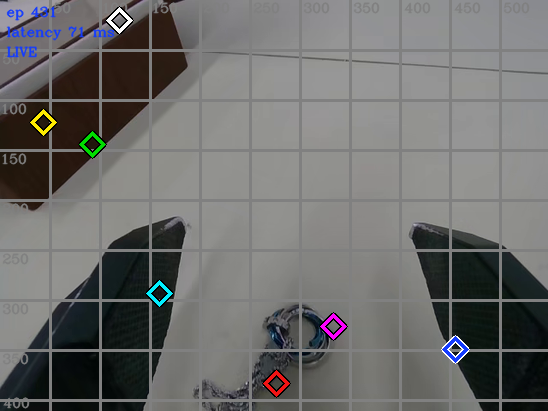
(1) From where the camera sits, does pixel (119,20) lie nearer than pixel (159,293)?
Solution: No.
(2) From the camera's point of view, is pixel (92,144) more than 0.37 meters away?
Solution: No.
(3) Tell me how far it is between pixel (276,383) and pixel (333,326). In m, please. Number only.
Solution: 0.03
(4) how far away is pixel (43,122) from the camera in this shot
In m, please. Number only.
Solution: 0.18
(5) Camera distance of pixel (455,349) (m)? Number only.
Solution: 0.08
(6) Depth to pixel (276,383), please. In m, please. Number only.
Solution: 0.12
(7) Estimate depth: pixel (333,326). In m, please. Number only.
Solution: 0.13
